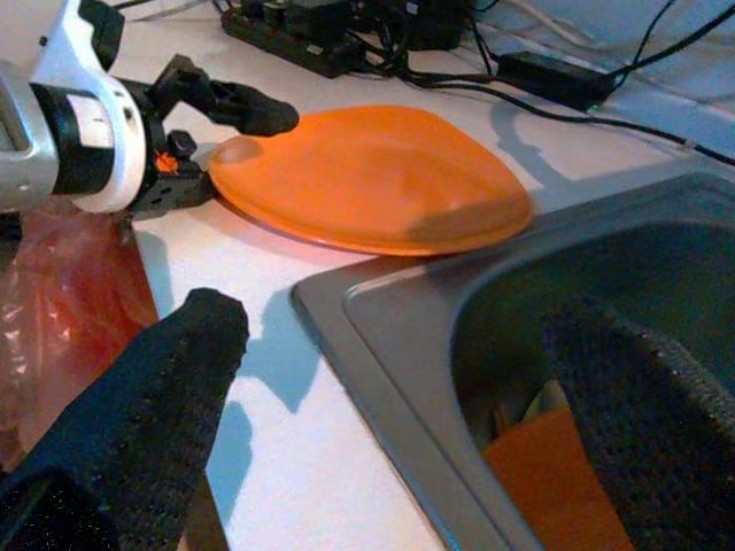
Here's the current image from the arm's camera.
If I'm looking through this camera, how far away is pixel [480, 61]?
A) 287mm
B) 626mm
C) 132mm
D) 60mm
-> B) 626mm
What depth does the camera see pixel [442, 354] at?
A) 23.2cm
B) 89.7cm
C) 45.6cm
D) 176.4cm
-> A) 23.2cm
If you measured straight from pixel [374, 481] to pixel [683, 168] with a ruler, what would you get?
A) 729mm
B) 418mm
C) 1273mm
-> B) 418mm
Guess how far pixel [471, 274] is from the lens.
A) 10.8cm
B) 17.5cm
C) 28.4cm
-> C) 28.4cm
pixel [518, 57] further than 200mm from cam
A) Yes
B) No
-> A) Yes
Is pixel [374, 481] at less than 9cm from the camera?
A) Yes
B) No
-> B) No
